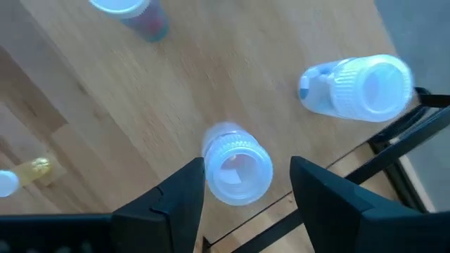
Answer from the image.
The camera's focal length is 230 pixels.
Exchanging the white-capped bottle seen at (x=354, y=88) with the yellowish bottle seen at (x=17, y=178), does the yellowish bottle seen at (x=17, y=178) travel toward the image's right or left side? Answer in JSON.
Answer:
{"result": "right"}
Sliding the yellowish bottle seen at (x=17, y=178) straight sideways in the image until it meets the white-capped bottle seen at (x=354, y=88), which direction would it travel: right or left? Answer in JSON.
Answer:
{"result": "right"}
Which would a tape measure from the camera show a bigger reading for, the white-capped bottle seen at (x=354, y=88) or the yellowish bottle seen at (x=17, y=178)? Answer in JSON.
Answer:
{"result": "the yellowish bottle"}
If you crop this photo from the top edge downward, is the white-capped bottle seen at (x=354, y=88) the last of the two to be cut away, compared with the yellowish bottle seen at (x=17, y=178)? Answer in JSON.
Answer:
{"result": "no"}
